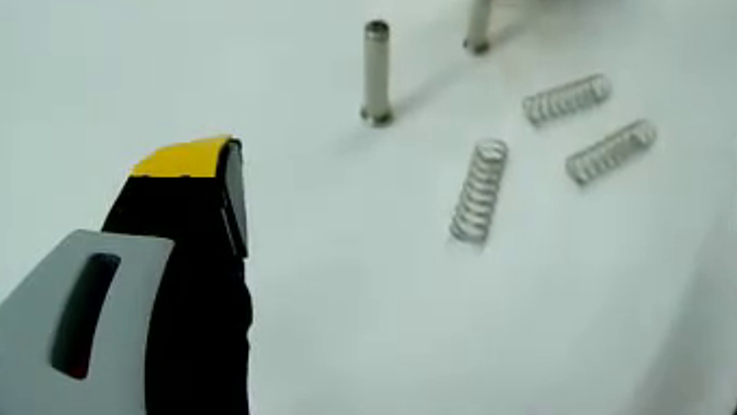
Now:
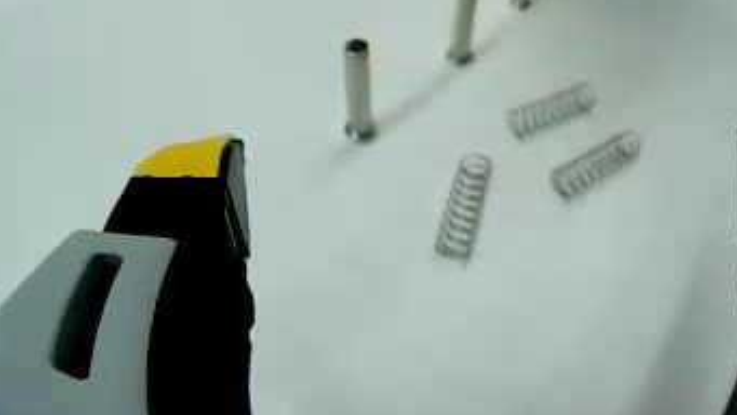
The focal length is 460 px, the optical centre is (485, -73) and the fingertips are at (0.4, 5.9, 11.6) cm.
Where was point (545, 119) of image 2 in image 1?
[561, 108]
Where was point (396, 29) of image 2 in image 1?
[411, 17]
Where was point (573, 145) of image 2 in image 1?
[589, 134]
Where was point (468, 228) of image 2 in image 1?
[483, 212]
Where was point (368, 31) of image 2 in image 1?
[387, 14]
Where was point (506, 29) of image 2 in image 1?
[524, 18]
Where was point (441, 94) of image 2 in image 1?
[457, 81]
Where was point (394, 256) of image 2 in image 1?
[408, 241]
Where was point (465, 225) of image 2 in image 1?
[481, 210]
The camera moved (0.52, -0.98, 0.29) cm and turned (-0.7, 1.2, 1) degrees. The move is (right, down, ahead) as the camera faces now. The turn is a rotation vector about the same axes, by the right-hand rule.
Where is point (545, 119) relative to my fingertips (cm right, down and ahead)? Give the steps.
In image 1: (561, 108)
Lens distortion: too large to triangulate
Estimated depth ≈ 23.5 cm
Right of the camera ≈ 3.3 cm
Down from the camera ≈ 10.6 cm
From the fingertips = (right, down, depth) − fingertips = (3.3, 10.6, 23.5) − (0.4, 5.9, 11.6) = (2.9, 4.7, 11.9) cm
Would closing now pinch that exact spot? no
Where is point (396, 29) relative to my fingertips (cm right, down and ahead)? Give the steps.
In image 1: (411, 17)
Lens distortion: small
Corrected for the turn = (411, 17) rotated by (0.7, -1.2, -1) degrees = (403, 13)
Disparity in y = 13 − 29 = -16 px
Pixels from centre = 13 − (-73) = 86 px
Depth = (focal length × move down − pixels from centre × move ahead) / disparity = (460 × (-0.98) − 86 × 0.29) / (-16) = (-450.8 − 24.94) / (-16) = -475.74 / (-16) = 29.7 cm
Right of the camera ≈ -6.0 cm
Down from the camera ≈ 6.8 cm
From the fingertips = (right, down, depth) − fingertips = (-6.0, 6.8, 29.7) − (0.4, 5.9, 11.6) = (-6.4, 0.9, 18.1) cm
Would closing now pinch that exact spot? no
